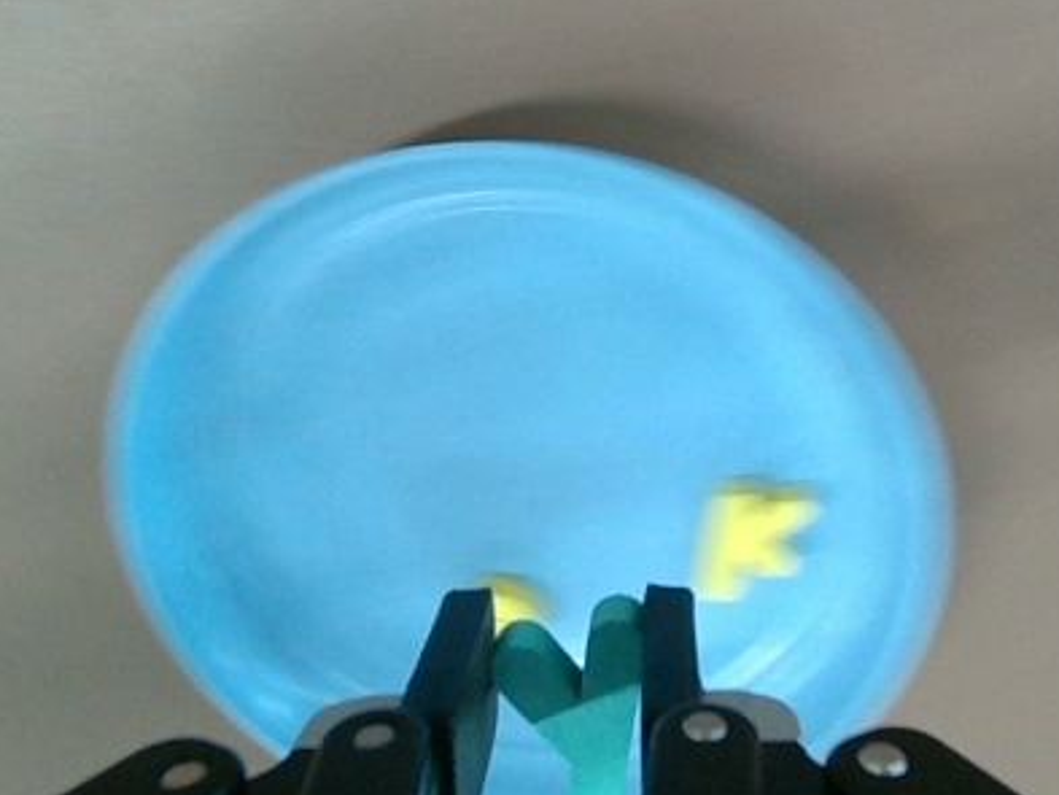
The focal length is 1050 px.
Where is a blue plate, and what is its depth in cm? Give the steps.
Location: (454, 365)
Edges: (111, 447), (941, 447)
Size in the image = 941 - 111 = 830 px
Physical size ≈ 20.3 cm
Distance from the camera = focal length × physical size / size in the image = 1050 × 20.3 / 830 = 25.7 cm
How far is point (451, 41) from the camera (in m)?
0.233
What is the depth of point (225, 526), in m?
0.271
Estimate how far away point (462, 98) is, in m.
0.237
